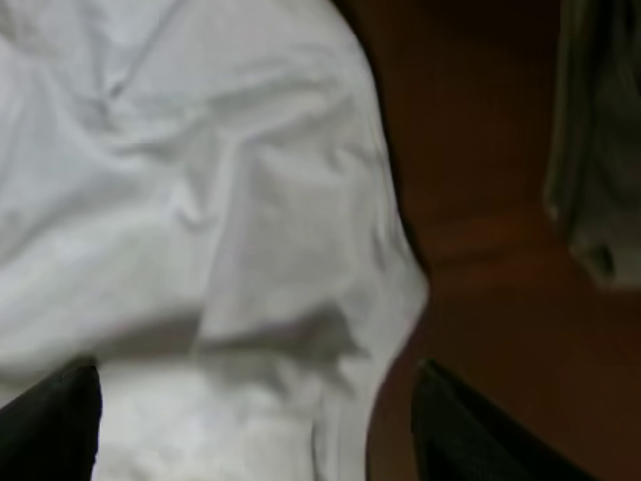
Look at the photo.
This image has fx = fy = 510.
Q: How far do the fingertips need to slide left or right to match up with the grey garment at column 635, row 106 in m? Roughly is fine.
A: 0.16 metres right.
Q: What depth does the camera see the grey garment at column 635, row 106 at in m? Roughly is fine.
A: 0.21 metres.
